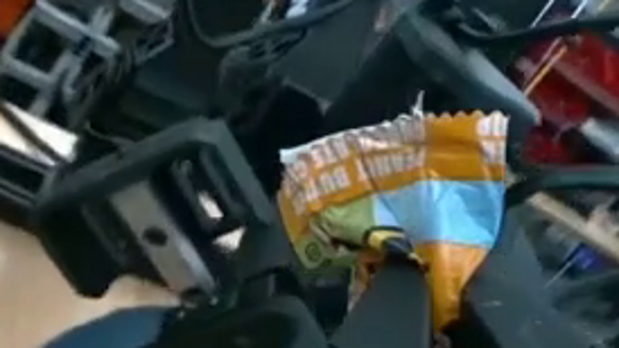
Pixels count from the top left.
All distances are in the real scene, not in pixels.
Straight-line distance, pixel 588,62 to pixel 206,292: 5.08 meters.
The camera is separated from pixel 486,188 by 0.10 meters.
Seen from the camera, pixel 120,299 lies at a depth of 0.54 meters.
